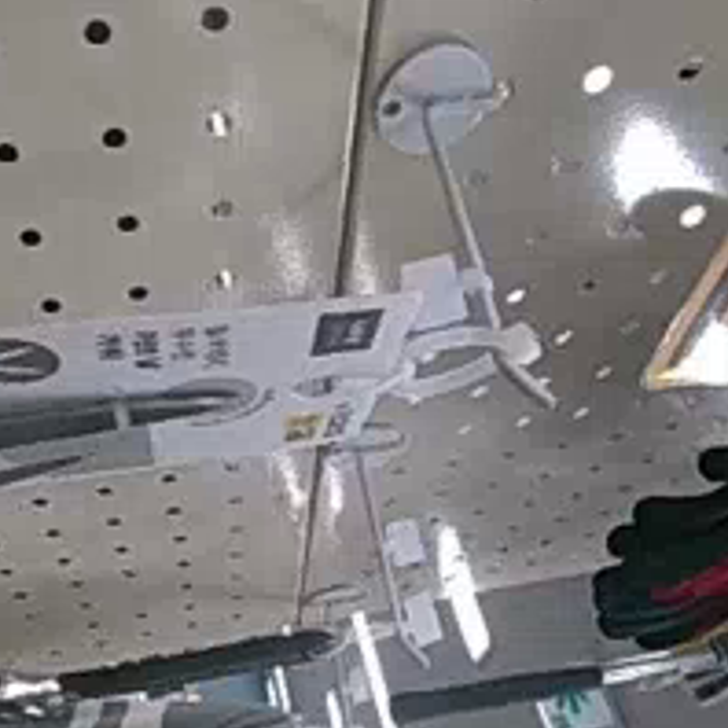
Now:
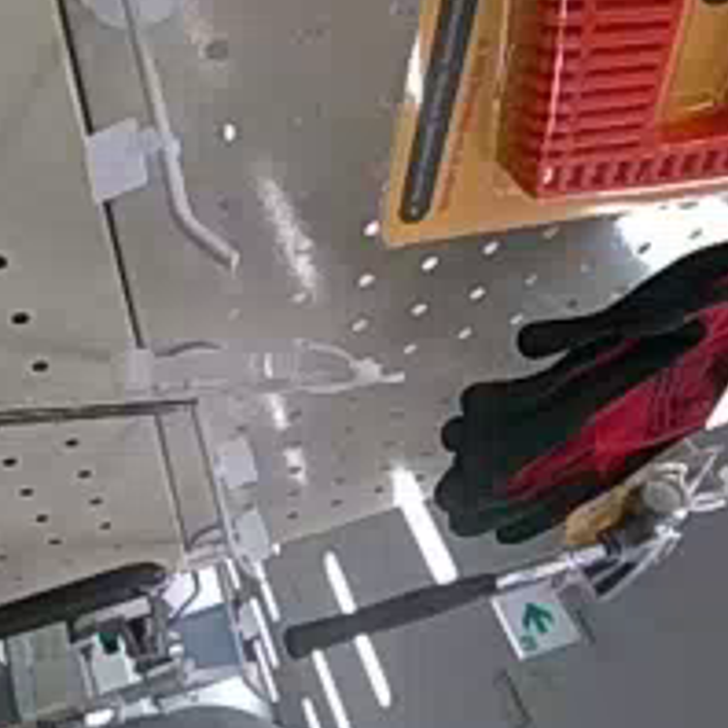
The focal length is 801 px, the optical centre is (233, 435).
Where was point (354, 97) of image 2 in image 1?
[584, 225]
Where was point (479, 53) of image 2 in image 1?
out of view
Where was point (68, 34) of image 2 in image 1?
[353, 150]
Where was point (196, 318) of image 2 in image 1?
[381, 401]
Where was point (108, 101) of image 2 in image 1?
[370, 211]
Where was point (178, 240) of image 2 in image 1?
hidden
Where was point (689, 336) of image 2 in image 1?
out of view
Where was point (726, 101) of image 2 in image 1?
out of view
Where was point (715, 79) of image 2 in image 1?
out of view
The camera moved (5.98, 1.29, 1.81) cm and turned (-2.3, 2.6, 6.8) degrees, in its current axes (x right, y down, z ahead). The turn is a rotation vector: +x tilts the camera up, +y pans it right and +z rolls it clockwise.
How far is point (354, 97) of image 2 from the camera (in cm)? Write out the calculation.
In image 1: (584, 225)
Lens distortion: small
Corrected for the turn = (584, 225) rotated by (2.3, -2.6, -6.8) degrees = (517, 156)
Disparity in x = 517 - 354 = 163 px
Pixels from centre = 517 - 233 = 284 px
Depth = (focal length * move right - pixels from centre * move ahead) / disparity = (801 * 5.98 - 284 * 1.81) / 163 = (4789.98 - 514.04) / 163 = 4275.94 / 163 = 26.2 cm
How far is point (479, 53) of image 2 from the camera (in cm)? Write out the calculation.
In image 1: out of view, so can't triangulate
Estimated depth ≈ 16.4 cm
